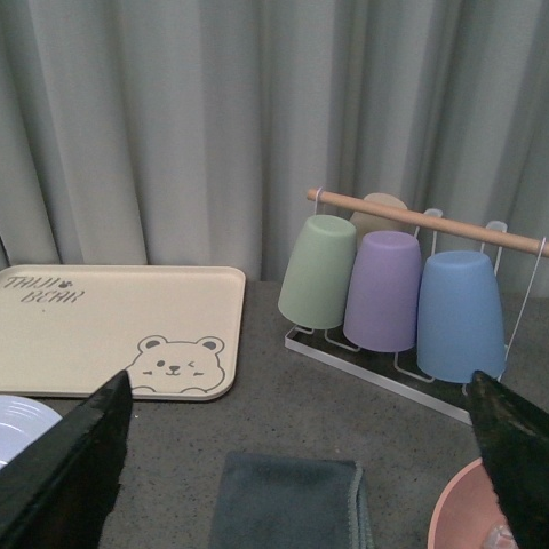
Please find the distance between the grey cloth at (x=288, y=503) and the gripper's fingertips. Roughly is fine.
31 centimeters
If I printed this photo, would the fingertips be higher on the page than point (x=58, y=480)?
yes
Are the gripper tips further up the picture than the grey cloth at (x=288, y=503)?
yes
